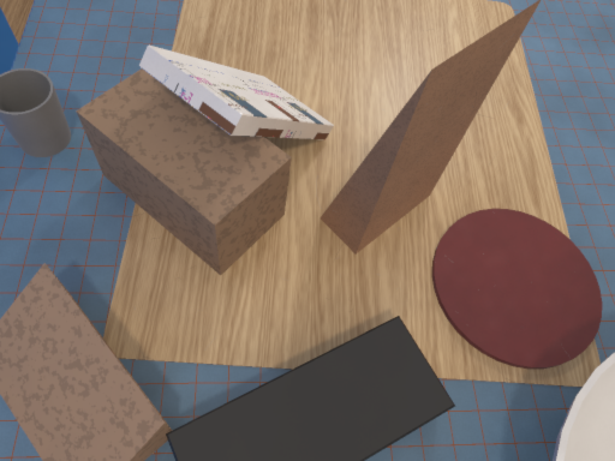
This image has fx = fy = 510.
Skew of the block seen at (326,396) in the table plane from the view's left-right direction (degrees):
28°
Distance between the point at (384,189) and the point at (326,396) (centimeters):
9.8 cm
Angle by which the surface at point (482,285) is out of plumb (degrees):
90°
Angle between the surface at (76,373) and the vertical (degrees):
55°
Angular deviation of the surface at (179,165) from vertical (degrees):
90°
